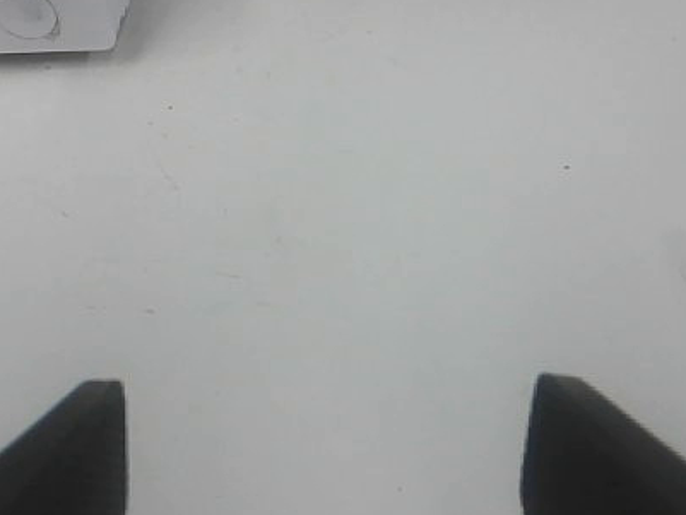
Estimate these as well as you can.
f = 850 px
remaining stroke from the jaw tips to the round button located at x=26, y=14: 40.8 centimeters
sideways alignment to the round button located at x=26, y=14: Left: 16.4 centimeters
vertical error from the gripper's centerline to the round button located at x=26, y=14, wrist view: Up: 0.5 centimeters
